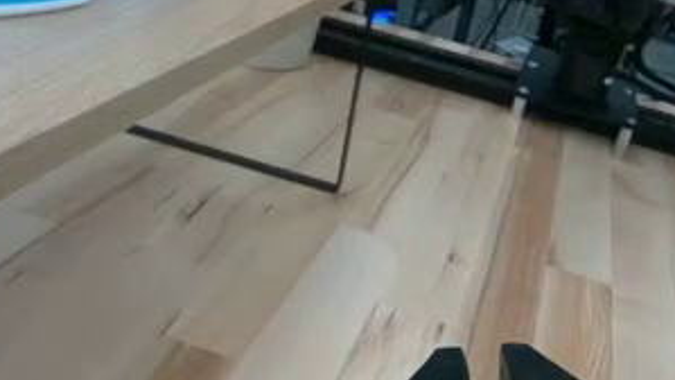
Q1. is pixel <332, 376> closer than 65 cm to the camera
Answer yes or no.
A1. yes

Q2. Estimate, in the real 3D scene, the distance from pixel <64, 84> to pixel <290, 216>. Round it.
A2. 27 cm or so.

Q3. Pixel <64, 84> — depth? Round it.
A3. Roughly 21 cm from the viewpoint.

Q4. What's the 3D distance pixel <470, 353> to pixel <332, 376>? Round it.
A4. The distance is about 8 cm.

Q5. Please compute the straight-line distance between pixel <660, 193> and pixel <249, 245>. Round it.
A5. That's roughly 38 cm.

